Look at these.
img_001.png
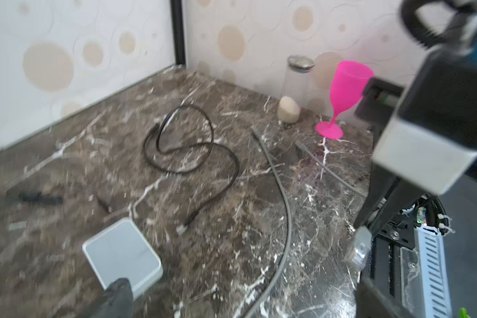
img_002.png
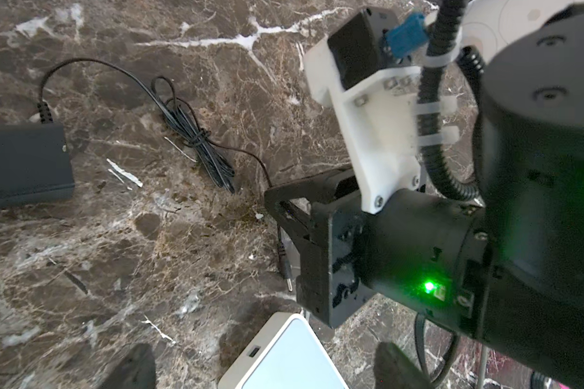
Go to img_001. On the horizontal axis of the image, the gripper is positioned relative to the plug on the left.
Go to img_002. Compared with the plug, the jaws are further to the right in the image.
